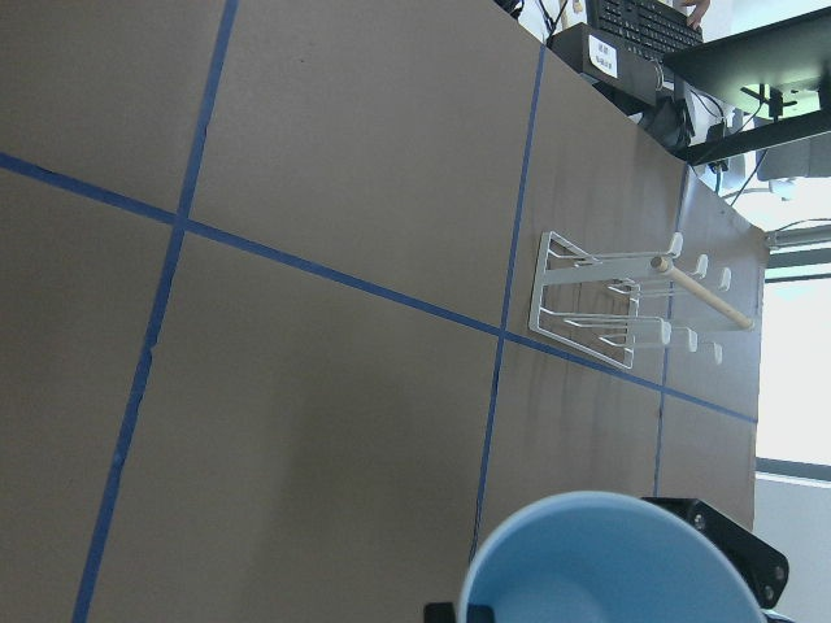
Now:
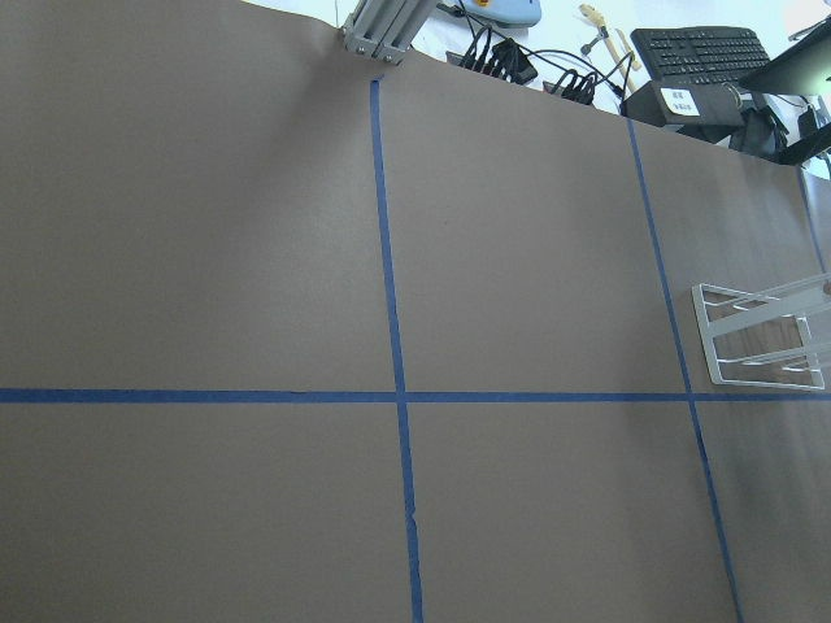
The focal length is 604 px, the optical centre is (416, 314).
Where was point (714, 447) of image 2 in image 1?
[508, 386]
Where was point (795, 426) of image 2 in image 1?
[592, 393]
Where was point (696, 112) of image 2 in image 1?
[615, 73]
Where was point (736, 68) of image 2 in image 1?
[671, 54]
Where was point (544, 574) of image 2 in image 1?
[285, 450]
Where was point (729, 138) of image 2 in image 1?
[639, 115]
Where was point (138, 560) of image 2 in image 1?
out of view
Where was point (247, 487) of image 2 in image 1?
out of view
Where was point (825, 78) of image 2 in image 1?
[741, 86]
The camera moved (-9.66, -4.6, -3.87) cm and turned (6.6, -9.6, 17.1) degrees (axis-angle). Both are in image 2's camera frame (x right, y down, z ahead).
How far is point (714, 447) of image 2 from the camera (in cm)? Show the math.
Match in image 1: (508, 386)
Lens distortion: small
Corrected for the turn = (508, 386) rotated by (-6.6, 9.6, -17.1) degrees = (646, 414)
Shift in x = 646 − 714 = -68 px
Pixels from centre = 646 − 416 = 230 px
Depth = (focal length × move right − pixels from centre × move ahead) / shift = (604 × (-9.66) − 230 × (-3.87)) / (-68) = (-5834.64 − (-890.1)) / (-68) = -4944.54 / (-68) = 72.7 cm
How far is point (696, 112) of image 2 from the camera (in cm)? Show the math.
Match in image 1: (615, 73)
Lens distortion: small
Corrected for the turn = (615, 73) rotated by (-6.6, 9.6, -17.1) degrees = (648, 75)
Shift in x = 648 − 696 = -48 px
Pixels from centre = 648 − 416 = 232 px
Depth = (focal length × move right − pixels from centre × move ahead) / shift = (604 × (-9.66) − 232 × (-3.87)) / (-48) = (-5834.64 − (-897.84)) / (-48) = -4936.8 / (-48) = 102.9 cm
